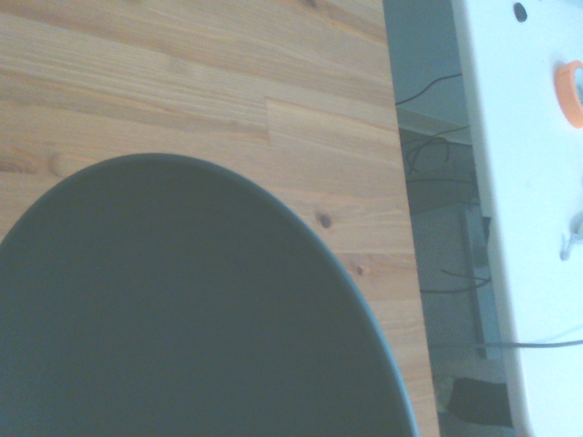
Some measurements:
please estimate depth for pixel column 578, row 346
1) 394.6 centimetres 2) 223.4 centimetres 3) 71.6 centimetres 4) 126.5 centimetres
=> 3
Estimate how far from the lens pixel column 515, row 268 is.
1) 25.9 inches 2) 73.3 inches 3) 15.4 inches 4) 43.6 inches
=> 1
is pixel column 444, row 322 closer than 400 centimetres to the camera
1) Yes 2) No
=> 1
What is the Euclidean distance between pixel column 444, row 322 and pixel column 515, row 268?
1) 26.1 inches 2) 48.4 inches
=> 2
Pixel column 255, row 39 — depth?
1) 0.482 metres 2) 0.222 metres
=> 1
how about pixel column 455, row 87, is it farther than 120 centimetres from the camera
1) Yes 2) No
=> 1
